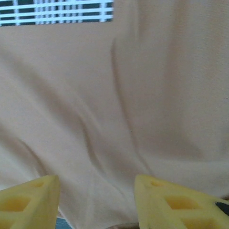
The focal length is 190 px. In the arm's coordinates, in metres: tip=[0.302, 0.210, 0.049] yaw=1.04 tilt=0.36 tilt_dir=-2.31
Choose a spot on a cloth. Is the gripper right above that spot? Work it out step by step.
Cloth: pixel (94, 96)
Spot straight below the gripper: (112, 150)
Gap right in the image ≈ -0.013 m
Gap up in the image ≈ 0.035 m
Image right, in the arm's axes = (cos(yaw), sin(yaw)) = (cos(1.04), sin(1.04)) = (0.506, 0.862)
Image up, in the arm's axes = (-sin(yaw), cos(yaw)) = (-0.862, 0.506)
Move = gap right × image right + gap up × image up = -0.013 × (0.506, 0.862) + 0.035 × (-0.862, 0.506) = (-0.037, 0.007) m
New position = tip + move = (0.302, 0.210) + (-0.037, 0.007) = (0.265, 0.217) m
Distance to move = √((-0.037)² + 0.007²) = 0.038 m
Lined up (within 0.02 m)? 0.038 ≥ 0.02, so no
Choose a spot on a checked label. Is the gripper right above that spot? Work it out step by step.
Checked label: pixel (49, 12)
Spot straight below the gripper: (112, 150)
Gap right in the image ≈ -0.037 m
Gap up in the image ≈ 0.080 m
Image right, in the arm's axes = (cos(yaw), sin(yaw)) = (cos(1.04), sin(1.04)) = (0.506, 0.862)
Image up, in the arm's axes = (-sin(yaw), cos(yaw)) = (-0.862, 0.506)
Move = gap right × image right + gap up × image up = -0.037 × (0.506, 0.862) + 0.080 × (-0.862, 0.506) = (-0.088, 0.009) m
New position = tip + move = (0.302, 0.210) + (-0.088, 0.009) = (0.214, 0.219) m
Distance to move = √((-0.088)² + 0.009²) = 0.088 m
Lined up (within 0.02 m)? 0.088 ≥ 0.02, so no
